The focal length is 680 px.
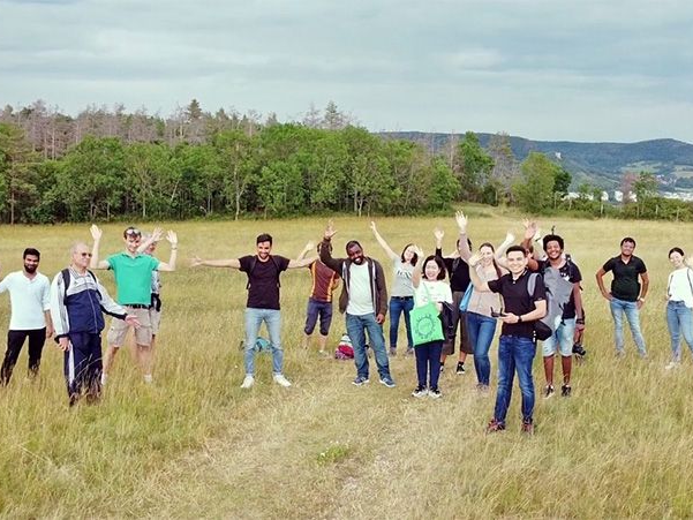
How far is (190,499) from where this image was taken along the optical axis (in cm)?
565

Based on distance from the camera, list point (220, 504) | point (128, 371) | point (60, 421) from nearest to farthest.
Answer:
point (220, 504) → point (60, 421) → point (128, 371)

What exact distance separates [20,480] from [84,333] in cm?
204

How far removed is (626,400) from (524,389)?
1685mm

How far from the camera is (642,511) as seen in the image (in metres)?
5.52

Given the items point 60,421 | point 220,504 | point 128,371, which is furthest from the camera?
point 128,371

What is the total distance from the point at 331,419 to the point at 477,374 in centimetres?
208

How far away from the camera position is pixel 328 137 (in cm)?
7913

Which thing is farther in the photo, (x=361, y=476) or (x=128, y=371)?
(x=128, y=371)

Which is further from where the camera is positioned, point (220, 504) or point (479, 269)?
point (479, 269)

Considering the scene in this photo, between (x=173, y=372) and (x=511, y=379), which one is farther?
(x=173, y=372)

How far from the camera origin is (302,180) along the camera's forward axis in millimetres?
74767

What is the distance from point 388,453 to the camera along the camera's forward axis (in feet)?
22.0

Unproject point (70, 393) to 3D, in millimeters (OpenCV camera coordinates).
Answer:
(-2999, 1455, 7381)

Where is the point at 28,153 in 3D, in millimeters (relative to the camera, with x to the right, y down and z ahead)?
(-32742, -10915, 69799)

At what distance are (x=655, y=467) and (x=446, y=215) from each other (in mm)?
72748

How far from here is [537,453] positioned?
629 centimetres

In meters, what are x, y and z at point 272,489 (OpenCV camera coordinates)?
(-0.64, 2.00, 5.90)

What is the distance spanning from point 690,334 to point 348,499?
6161mm

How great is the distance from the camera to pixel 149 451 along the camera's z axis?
255 inches

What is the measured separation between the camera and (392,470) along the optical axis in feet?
20.6

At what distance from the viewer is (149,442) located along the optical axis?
6.65m

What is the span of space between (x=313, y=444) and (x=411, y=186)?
243 feet
